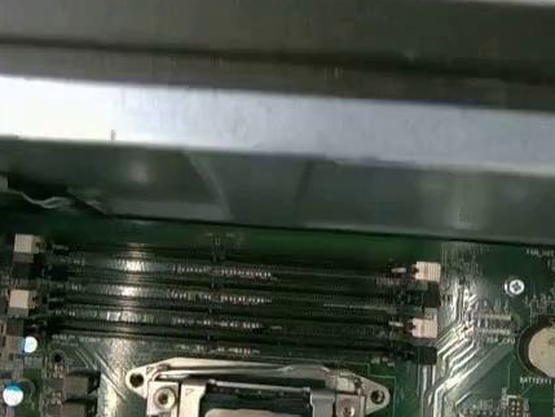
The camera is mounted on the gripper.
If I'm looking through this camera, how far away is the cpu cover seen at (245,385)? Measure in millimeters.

Close to 193 millimeters.

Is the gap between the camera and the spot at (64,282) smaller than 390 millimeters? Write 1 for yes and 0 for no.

1

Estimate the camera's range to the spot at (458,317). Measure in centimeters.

Close to 20.1 centimeters.

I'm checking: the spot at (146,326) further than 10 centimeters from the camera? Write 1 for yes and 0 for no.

1

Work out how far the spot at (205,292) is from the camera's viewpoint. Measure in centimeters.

It's roughly 19.8 centimeters from the lens.

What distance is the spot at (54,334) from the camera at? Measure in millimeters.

195 millimeters from the camera.

